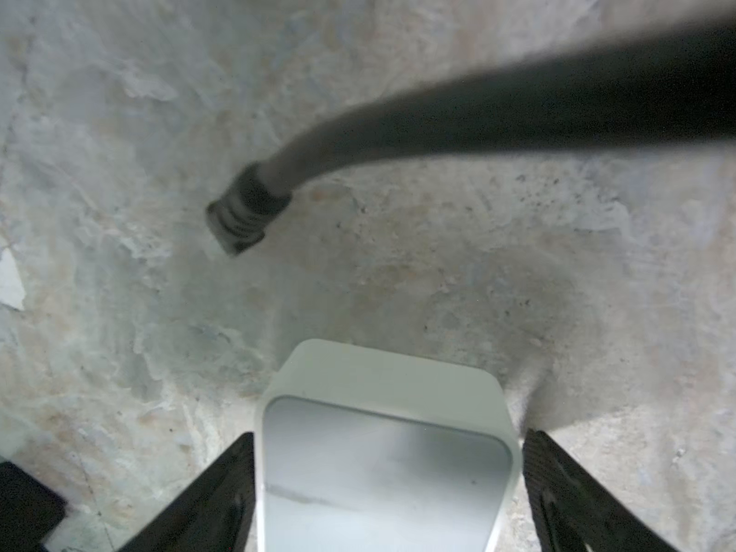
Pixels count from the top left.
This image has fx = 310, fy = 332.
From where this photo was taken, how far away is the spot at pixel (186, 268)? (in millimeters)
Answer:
Somewhere near 99 mm.
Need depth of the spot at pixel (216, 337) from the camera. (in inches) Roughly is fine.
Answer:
Close to 4 in.
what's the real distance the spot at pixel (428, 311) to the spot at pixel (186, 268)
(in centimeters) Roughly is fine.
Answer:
Around 7 cm.
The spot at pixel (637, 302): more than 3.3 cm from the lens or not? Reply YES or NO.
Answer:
YES
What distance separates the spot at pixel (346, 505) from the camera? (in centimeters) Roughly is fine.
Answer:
Approximately 9 cm.
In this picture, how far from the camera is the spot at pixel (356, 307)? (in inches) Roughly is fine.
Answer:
The spot at pixel (356, 307) sits about 4 in away.
